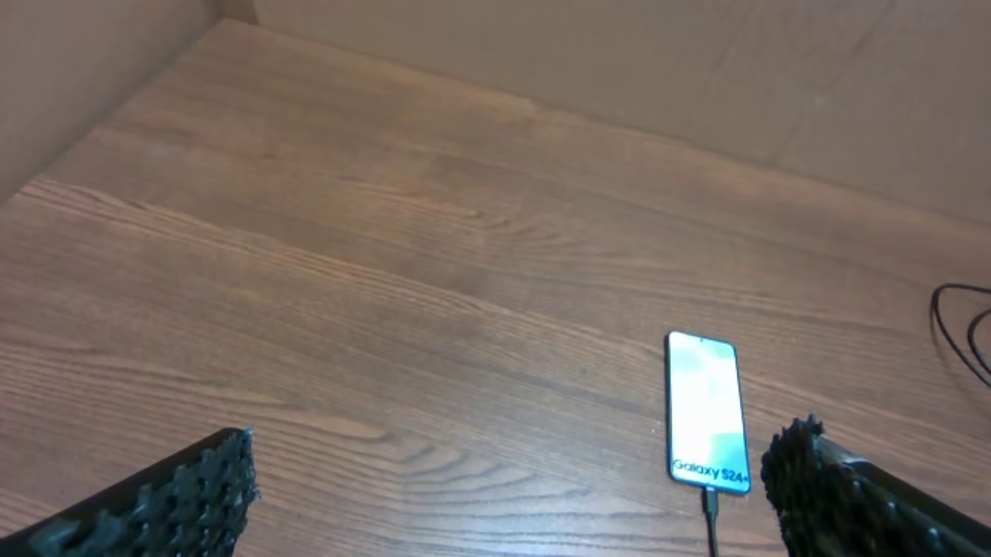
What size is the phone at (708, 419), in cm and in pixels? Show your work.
Actual size ≈ 15.2 cm
Opposite edges: (706, 338), (710, 485)
Size in pixels = √((710 - 706)² + (485 - 338)²) = 147 px
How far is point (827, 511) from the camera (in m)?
0.079
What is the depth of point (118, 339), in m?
0.457
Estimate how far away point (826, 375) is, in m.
0.547
